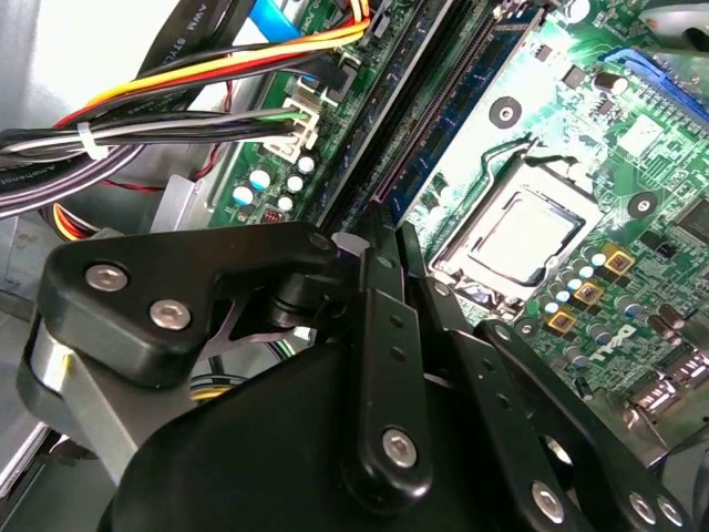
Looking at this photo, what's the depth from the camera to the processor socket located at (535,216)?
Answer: roughly 17.9 centimeters
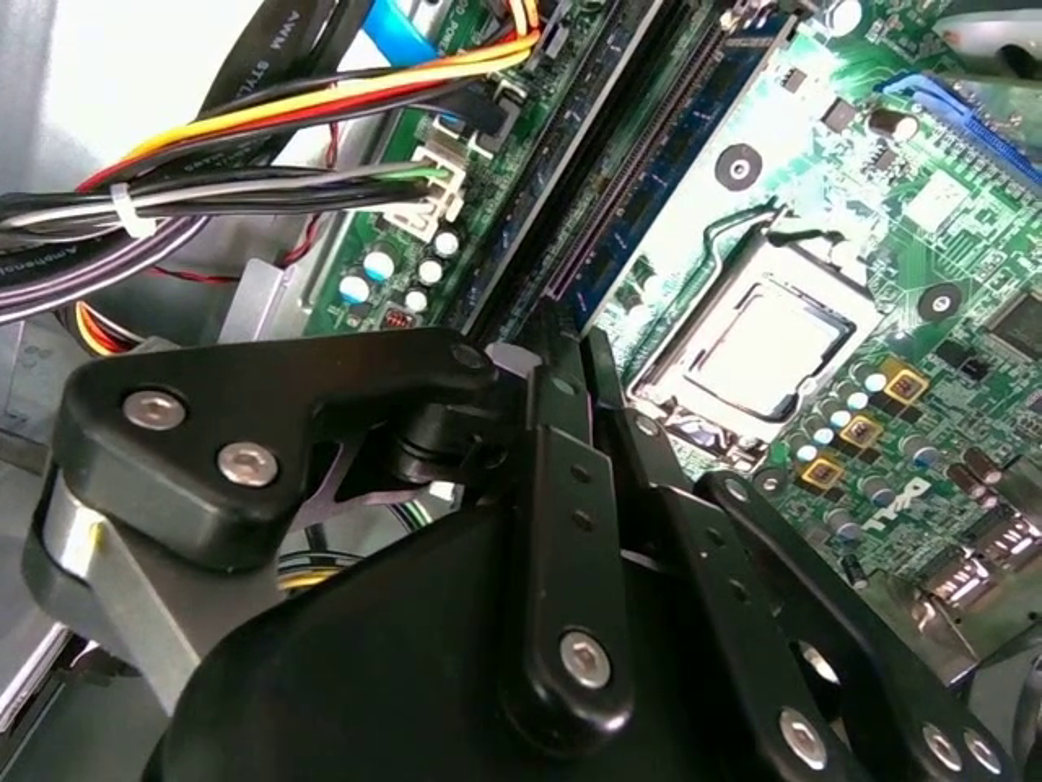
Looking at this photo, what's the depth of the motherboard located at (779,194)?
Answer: roughly 16.6 centimeters
